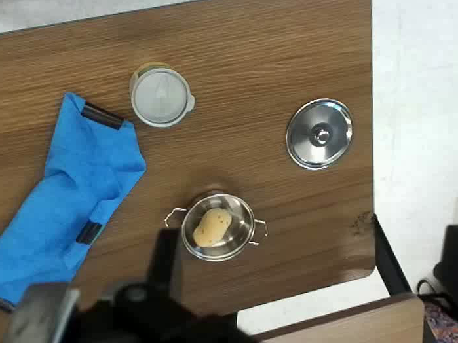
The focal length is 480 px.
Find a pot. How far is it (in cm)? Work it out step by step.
Position in the image: (244, 224)
Opposite edges: (197, 200), (239, 254)
Apparent size = √((239 − 197)² + (254 − 200)²) = 68 px
Real size ≈ 9.9 cm
Distance from the camera = focal length × real size / apparent size = 480 × 9.9 / 68 = 69.9 cm
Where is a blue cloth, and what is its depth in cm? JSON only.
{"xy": [65, 199], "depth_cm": 57.5}
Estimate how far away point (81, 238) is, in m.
0.599
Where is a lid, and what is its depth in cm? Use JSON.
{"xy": [320, 133], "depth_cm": 65.4}
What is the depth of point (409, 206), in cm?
150.1
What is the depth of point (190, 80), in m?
0.590
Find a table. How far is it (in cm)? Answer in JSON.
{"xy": [246, 40], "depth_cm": 58.7}
